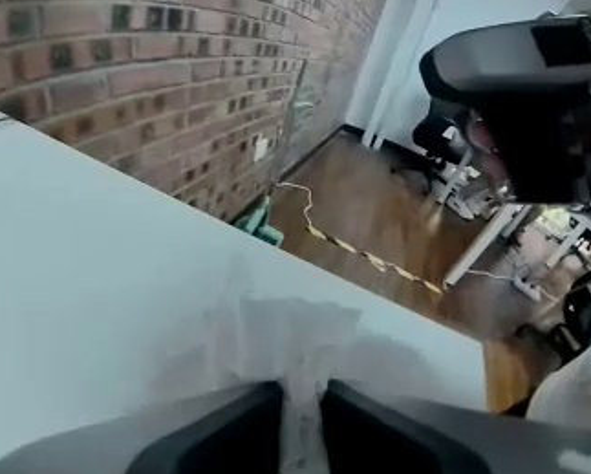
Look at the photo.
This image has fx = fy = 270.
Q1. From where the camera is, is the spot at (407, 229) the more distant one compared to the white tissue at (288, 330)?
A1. Yes

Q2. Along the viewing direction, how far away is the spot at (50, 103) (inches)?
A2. 13.0 inches

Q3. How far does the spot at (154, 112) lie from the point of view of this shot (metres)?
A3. 0.561 metres

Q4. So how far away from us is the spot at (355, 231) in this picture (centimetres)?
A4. 152.6 centimetres

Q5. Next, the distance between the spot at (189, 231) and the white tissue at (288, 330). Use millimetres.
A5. 95 millimetres

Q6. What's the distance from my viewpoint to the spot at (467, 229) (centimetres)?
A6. 198.7 centimetres

